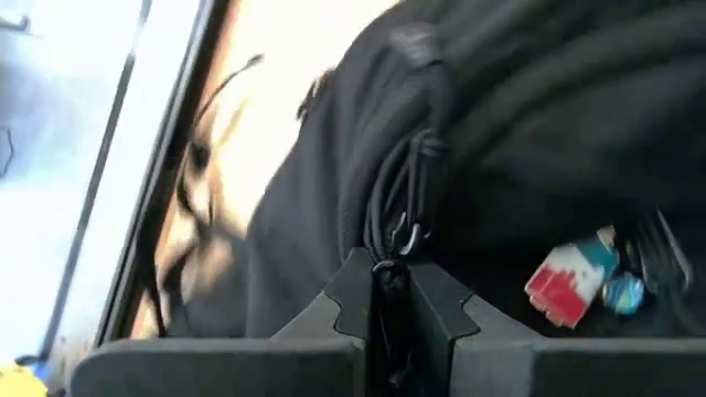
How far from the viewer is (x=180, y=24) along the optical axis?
0.335 metres

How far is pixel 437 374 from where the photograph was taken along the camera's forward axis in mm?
71

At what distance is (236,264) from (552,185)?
0.249 meters

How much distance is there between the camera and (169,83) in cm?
33.5

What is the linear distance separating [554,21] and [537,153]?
0.159 feet

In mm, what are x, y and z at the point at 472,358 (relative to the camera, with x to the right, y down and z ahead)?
(19, 25, 57)

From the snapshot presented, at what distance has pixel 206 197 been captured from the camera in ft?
1.064

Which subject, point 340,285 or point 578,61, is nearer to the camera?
point 340,285

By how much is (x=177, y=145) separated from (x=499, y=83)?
0.295 metres

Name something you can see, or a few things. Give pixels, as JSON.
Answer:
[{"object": "small metal clip", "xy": [403, 238]}]

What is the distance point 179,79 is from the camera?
0.324m

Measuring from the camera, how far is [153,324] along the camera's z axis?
13.31 inches

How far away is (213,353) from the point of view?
3.4 centimetres

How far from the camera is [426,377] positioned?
7.9 cm

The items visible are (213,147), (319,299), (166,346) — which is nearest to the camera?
(166,346)

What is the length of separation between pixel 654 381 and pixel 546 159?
10.9cm

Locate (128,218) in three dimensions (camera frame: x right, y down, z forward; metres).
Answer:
(-0.223, 0.017, 0.348)

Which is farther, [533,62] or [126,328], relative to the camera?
[126,328]
